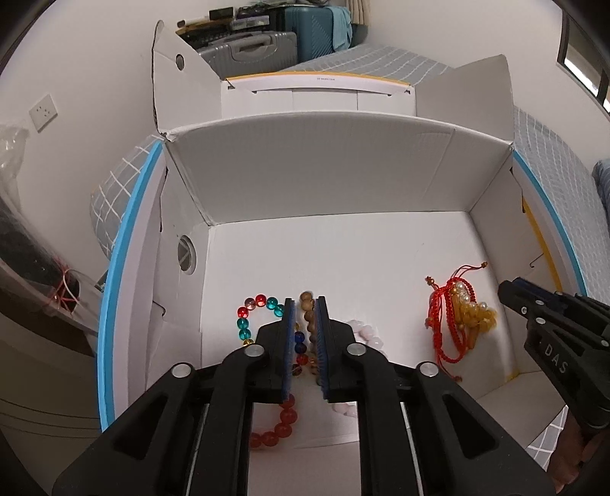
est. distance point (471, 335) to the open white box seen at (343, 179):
19.8 cm.
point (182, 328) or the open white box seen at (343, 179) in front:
Point (182, 328).
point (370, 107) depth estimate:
33.6 cm.
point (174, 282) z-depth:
15.3 cm.
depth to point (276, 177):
19.2 cm.
